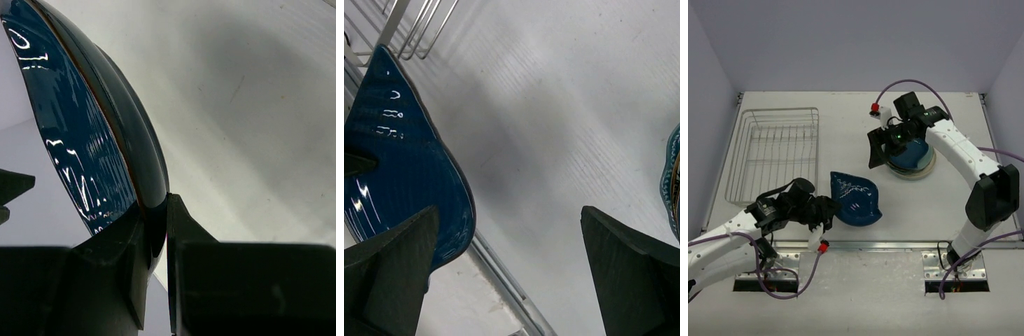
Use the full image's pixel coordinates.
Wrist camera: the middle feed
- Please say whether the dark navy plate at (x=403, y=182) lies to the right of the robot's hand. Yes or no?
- no
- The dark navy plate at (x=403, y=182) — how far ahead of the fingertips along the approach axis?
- 7.4 centimeters
